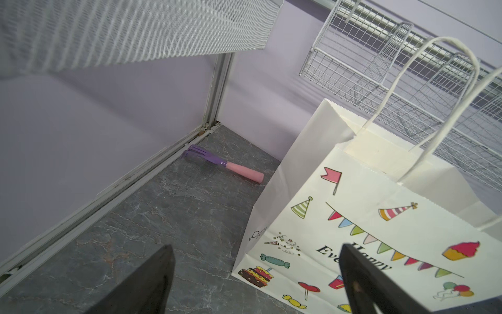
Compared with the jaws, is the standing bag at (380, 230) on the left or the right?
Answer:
right
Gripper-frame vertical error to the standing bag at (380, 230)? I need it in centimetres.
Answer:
down by 5.0 cm
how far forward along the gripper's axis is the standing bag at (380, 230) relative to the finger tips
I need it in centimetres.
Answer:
5.8 cm
